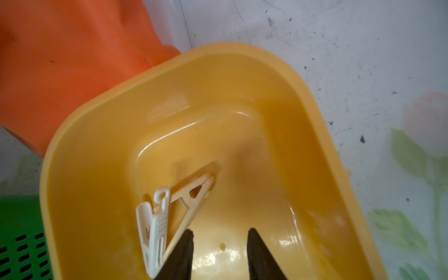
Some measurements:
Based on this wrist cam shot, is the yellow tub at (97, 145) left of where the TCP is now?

yes

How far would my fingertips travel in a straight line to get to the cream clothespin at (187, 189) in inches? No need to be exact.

about 2 in

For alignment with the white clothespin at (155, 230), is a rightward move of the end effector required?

no

